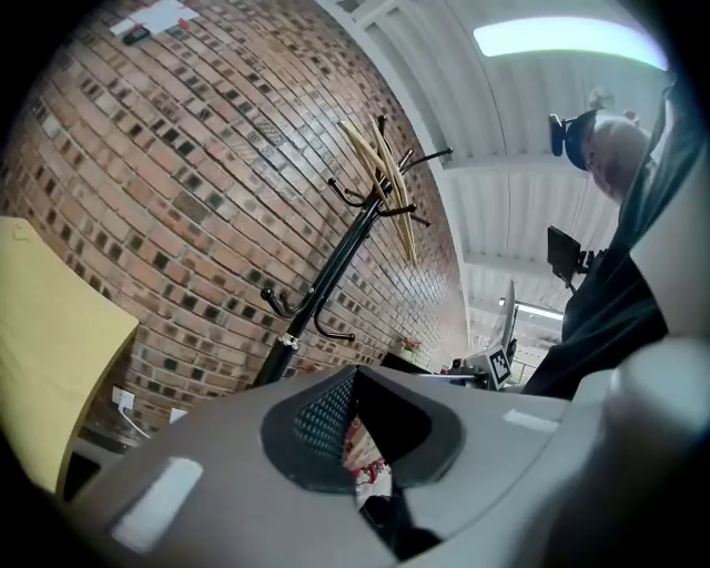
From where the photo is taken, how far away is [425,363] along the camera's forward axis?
6.638ft

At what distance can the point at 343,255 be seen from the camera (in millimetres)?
398

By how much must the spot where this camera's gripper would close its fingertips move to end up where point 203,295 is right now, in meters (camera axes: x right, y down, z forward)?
(-0.494, -0.018, 0.321)

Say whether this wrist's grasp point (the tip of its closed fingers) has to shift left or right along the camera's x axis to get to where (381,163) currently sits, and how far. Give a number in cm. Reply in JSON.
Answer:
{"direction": "right", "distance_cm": 5.9}

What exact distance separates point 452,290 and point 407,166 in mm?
2043

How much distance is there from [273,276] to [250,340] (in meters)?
0.261

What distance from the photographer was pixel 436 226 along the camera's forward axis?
1378mm

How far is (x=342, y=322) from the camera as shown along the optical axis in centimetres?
85.5

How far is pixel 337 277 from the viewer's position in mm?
402

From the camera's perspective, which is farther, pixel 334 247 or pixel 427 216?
pixel 427 216

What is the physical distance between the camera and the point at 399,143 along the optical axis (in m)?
0.859

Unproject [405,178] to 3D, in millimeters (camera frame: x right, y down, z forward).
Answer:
(338, -702, 958)

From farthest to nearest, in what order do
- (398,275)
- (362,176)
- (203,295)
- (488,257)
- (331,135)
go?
(488,257)
(398,275)
(362,176)
(331,135)
(203,295)

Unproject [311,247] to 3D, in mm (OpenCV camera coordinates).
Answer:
(-173, -150, 655)

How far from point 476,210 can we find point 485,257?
0.912 meters

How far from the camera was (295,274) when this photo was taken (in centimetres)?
63.8

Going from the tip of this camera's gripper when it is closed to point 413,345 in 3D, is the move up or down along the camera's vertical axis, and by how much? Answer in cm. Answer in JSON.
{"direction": "down", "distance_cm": 46.6}

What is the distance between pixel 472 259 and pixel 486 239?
43.1 centimetres

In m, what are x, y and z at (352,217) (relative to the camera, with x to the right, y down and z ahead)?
(-0.008, -0.318, 0.758)

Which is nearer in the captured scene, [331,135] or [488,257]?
[331,135]

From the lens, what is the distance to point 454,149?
4.199 ft

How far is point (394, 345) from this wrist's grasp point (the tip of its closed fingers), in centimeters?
129.8

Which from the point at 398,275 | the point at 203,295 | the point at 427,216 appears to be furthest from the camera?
the point at 427,216

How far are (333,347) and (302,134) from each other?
993mm

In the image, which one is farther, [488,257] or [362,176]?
[488,257]

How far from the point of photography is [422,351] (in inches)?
70.53

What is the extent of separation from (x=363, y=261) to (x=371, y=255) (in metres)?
0.064
